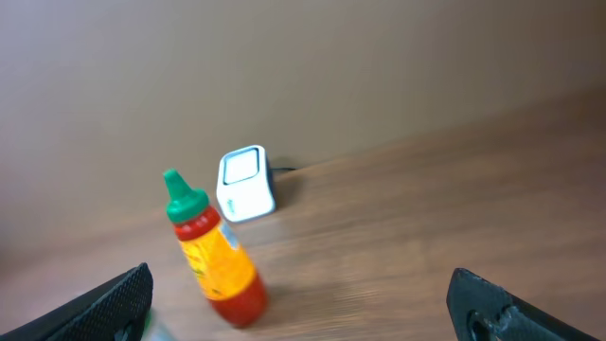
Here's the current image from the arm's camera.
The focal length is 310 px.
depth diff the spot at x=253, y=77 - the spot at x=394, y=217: 6.6 inches.
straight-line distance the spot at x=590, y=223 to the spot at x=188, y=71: 24.4 inches.
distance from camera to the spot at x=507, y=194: 14.9 inches.
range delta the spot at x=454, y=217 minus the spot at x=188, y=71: -8.2 inches.
